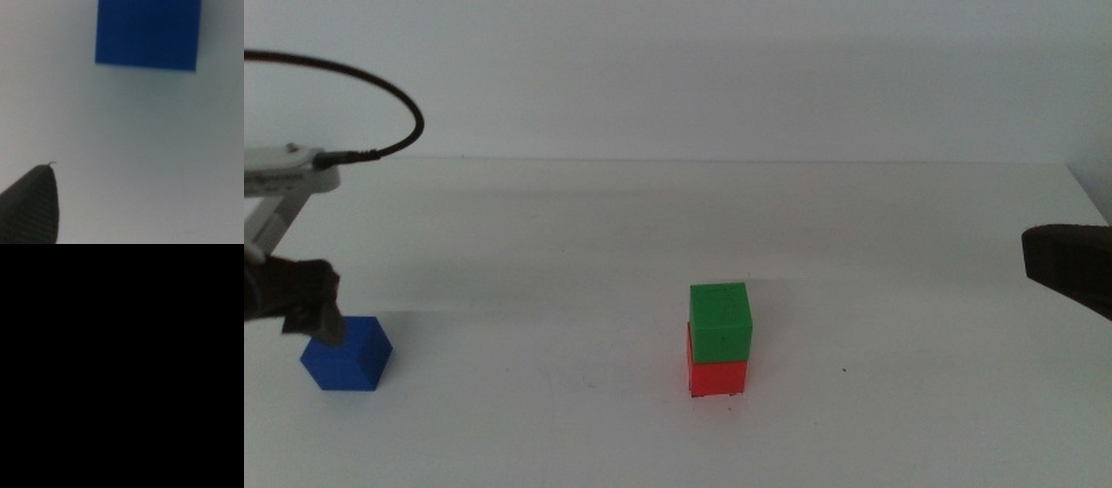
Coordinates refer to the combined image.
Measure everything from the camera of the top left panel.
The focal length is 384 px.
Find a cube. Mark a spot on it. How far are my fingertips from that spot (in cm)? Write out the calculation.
Where the fingertips would meet: at (174, 191), depth ≈ 11.9 cm
Cube: at (150, 13), depth ≈ 17.9 cm
Forward = object depth - fingertip depth = 17.9 - 11.9 = 6.0 cm
Right of the fingertips ≈ -0.9 cm
Down from the fingertips ≈ -6.7 cm
Distance = √(forward² + right² + down²) = √(6.0² + (-0.9)² + (-6.7)²) = 9.0 cm
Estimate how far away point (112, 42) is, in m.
0.181
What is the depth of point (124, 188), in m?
0.245
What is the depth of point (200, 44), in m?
0.233
